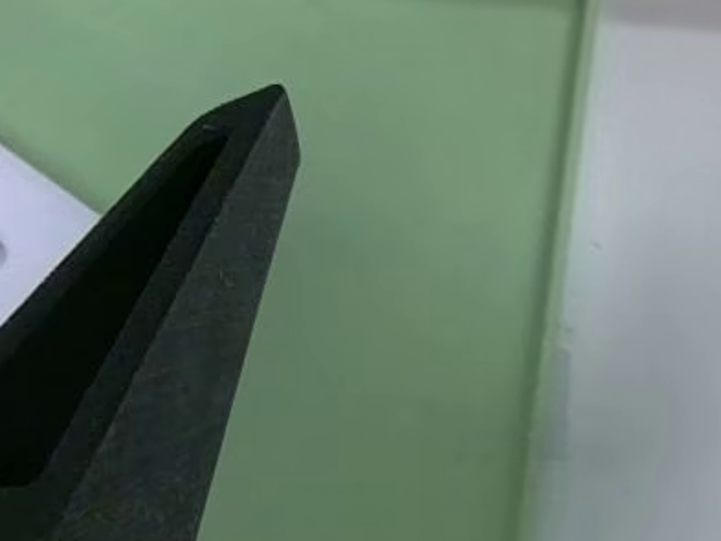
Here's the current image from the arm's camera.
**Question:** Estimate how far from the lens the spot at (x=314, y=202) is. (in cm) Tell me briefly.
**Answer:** Along the camera's viewing axis, the spot at (x=314, y=202) is 30.2 centimetres out.

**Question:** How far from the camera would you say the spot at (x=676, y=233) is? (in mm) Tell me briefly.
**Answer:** The z-distance from the camera to the spot at (x=676, y=233) is 283 millimetres.

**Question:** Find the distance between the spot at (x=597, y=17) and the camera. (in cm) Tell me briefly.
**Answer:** From where the picture was taken, the spot at (x=597, y=17) is about 30.2 centimetres away.

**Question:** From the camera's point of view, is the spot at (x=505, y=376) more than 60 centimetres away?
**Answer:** no

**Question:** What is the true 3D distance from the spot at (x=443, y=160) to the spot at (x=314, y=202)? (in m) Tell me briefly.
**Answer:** Between the spot at (x=443, y=160) and the spot at (x=314, y=202), the distance is 0.033 metres.

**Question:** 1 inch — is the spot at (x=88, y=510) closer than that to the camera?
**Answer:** no

